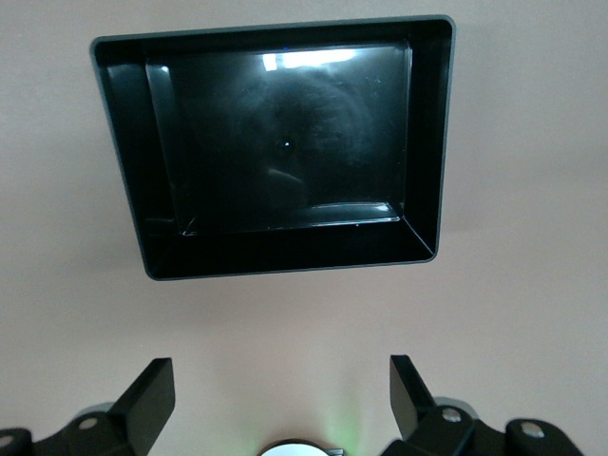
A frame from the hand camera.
In the gripper's forward direction, the gap from the tips to the box @ (285, 143) measures 30.9 centimeters.
In the tool frame, the up-or-down offset from the tool line to the box @ (285, 143) is 13.1 centimeters up.
